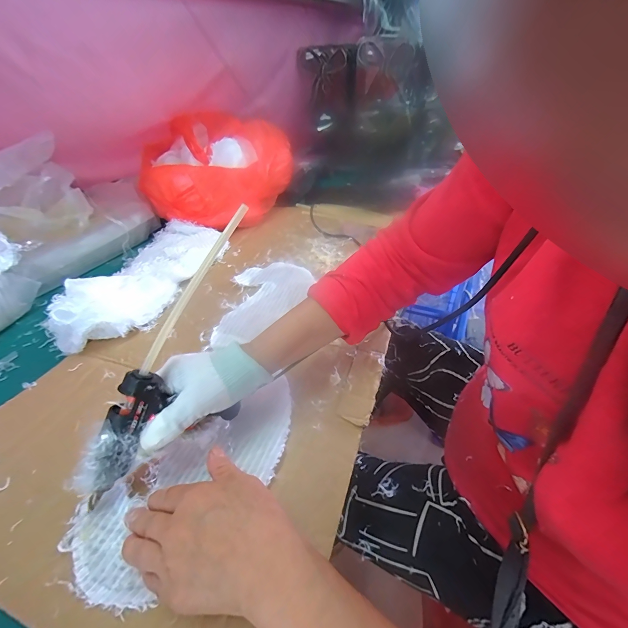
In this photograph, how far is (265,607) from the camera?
0.562ft

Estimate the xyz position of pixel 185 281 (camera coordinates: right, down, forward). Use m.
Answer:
(-0.226, -0.056, 0.549)

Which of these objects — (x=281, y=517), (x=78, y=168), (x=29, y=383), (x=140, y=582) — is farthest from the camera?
(x=78, y=168)

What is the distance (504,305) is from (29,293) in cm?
67.0

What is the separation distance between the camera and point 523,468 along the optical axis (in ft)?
0.81

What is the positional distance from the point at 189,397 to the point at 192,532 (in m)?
0.10

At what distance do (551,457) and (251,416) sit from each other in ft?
0.82

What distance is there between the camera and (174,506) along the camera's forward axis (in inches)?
8.69

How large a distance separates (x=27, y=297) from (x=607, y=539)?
72.1 centimetres

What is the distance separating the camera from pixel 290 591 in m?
0.17

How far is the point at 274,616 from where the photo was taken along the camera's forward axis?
0.17m

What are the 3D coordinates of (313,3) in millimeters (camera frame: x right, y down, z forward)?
(-1, -971, 978)

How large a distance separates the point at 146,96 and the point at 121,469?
0.80m

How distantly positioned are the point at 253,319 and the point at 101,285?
0.794 feet

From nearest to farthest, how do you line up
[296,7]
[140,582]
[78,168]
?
[140,582]
[78,168]
[296,7]

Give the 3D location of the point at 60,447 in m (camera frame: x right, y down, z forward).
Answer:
(-0.252, 0.133, 0.311)

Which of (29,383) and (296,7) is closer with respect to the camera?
(29,383)

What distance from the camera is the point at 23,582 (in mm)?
230

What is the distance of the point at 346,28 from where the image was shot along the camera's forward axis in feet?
4.43

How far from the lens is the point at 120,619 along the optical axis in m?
0.21

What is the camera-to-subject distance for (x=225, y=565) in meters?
0.19

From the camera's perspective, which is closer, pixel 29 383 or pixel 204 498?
pixel 204 498

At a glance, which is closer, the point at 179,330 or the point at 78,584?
the point at 78,584
